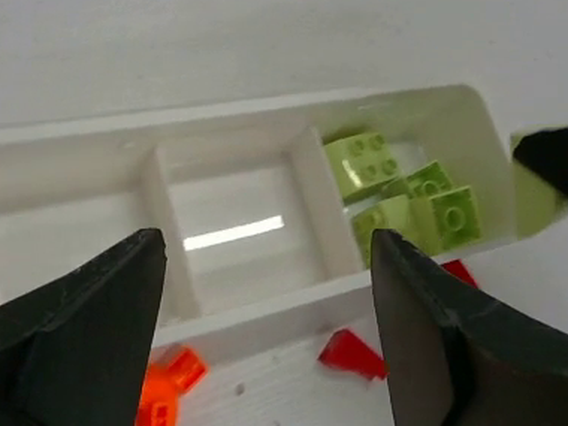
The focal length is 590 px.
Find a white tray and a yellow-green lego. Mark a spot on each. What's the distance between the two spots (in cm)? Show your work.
White tray: pixel (232, 180), depth ≈ 32.6 cm
Yellow-green lego: pixel (362, 162), depth ≈ 33.9 cm
Gap in the image plane ≈ 7.4 cm
Depth gap = 33.9 − 32.6 = 1.3 cm
Distance = √(gap in the image plane² + depth gap²) = √(7.4² + 1.3²) = 7.5 cm
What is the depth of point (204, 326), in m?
0.232
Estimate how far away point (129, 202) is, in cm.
30.0
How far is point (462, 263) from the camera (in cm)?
36.1
